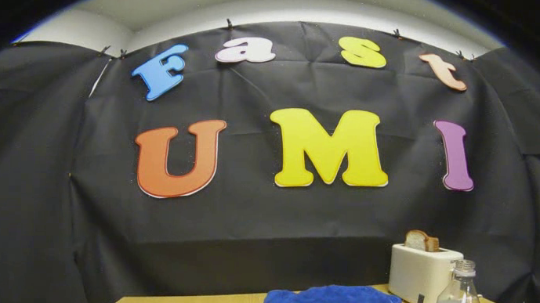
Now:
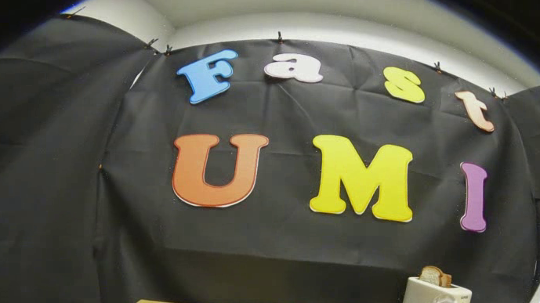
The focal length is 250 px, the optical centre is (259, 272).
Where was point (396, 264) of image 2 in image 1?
[378, 231]
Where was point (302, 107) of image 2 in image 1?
[256, 87]
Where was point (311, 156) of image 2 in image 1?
[271, 132]
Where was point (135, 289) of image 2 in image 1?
[119, 288]
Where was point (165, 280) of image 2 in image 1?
[144, 275]
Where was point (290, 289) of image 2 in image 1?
[268, 269]
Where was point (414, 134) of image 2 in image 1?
[379, 98]
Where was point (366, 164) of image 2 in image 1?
[330, 132]
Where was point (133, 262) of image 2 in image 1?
[112, 261]
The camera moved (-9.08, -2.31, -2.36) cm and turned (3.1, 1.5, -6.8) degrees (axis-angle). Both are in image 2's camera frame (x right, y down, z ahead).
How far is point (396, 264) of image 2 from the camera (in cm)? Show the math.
In image 1: (378, 231)
Lens distortion: too large to triangulate
Estimated depth ≈ 70.2 cm
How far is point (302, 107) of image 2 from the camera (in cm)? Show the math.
In image 1: (256, 87)
Lens distortion: too large to triangulate
Estimated depth ≈ 66.8 cm
